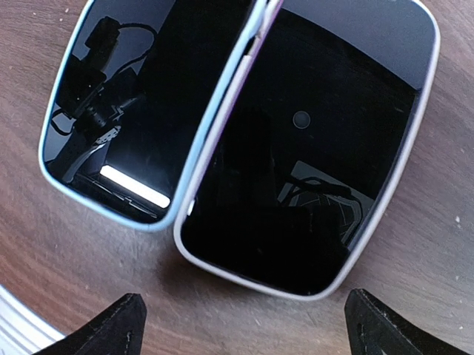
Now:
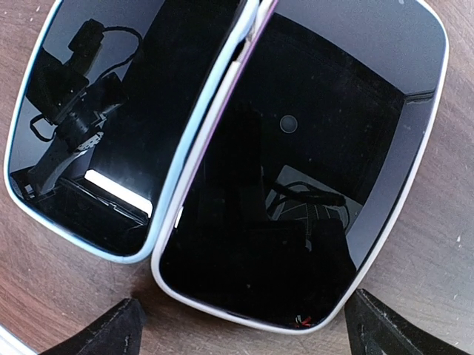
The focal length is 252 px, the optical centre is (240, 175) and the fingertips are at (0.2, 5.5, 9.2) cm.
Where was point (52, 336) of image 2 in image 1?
[74, 311]
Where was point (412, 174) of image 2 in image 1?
[405, 153]
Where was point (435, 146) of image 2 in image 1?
[431, 130]
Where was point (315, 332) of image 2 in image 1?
[321, 301]
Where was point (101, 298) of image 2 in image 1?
[125, 269]
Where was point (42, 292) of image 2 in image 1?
[67, 267]
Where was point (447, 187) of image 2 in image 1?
[444, 169]
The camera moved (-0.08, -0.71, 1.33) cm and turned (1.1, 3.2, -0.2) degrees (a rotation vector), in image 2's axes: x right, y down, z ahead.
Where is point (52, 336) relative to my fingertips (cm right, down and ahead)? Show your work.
In image 1: (74, 311)
Lens distortion: too large to triangulate
Estimated depth ≈ 9.4 cm
Right of the camera ≈ -10.8 cm
Down from the camera ≈ 9.2 cm
From the fingertips = (right, down, depth) - fingertips = (-10.8, 9.2, 9.4) - (0.2, 5.5, 9.2) = (-11.0, 3.7, 0.2) cm
Would the fingertips close on that exact spot? no
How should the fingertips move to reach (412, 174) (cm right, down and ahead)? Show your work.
In image 1: (405, 153)
Lens distortion: noticeable, but triangulation still works here
With the camera's turn undone = (405, 153) rotated by (-1.1, -3.2, 0.2) degrees = (385, 159)
Disparity in x = 385 - 412 = -27 px
Pixels from centre = 385 - 240 = 145 px
Depth = (focal length * move right - pixels from centre * move ahead) / disparity = (252 * (-0.08) - 145 * 1.33) / (-27) = (-20.16 - 192.85) / (-27) = -213.01 / (-27) = 7.9 cm
Right of the camera ≈ 6.5 cm
Down from the camera ≈ 0.0 cm
From the fingertips = (right, down, depth) - fingertips = (6.5, 0.0, 7.9) - (0.2, 5.5, 9.2) = (6.3, -5.5, -1.3) cm
Would the fingertips close on that exact spot? no
